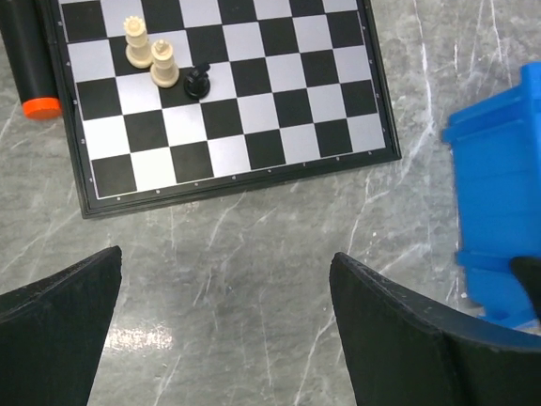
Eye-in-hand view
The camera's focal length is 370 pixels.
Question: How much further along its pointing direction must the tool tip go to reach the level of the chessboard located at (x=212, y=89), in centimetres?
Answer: 23.0 cm

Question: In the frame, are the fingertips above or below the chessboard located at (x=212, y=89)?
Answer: below

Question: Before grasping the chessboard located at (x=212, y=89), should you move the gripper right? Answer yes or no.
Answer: no

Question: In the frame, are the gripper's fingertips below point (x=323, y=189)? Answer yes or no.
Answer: yes

